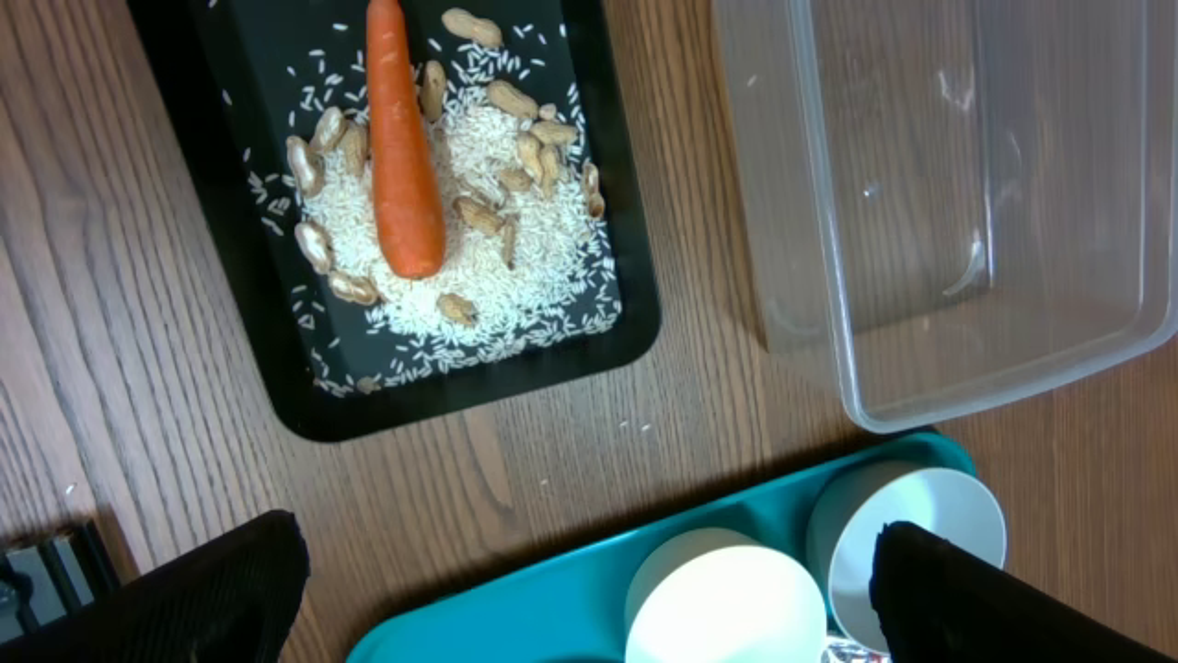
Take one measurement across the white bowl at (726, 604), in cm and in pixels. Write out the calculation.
Physical size ≈ 11.0 cm
Edge pixels: (628, 595), (819, 595)
Size in the image = 819 − 628 = 191 px
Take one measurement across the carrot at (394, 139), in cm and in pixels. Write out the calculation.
Physical size ≈ 2.4 cm
Edge pixels: (370, 142), (423, 136)
Size in the image = √((423 − 370)² + (142 − 136)²) = 53 px
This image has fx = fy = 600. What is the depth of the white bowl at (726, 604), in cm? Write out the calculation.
Depth = focal length × physical size ÷ size in the image = 600 × 11.0 ÷ 191 = 34.6 cm
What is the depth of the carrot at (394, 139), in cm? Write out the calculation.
Depth = focal length × physical size ÷ size in the image = 600 × 2.4 ÷ 53 = 27.2 cm
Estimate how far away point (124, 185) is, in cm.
27.4
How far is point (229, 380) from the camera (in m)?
0.299
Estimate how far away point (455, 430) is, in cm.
32.8
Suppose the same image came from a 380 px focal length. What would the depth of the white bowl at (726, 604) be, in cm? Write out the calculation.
Depth = focal length × physical size ÷ size in the image = 380 × 11.0 ÷ 191 = 21.9 cm
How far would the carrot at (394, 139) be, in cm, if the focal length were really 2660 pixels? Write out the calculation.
Depth = focal length × physical size ÷ size in the image = 2660 × 2.4 ÷ 53 = 120.5 cm
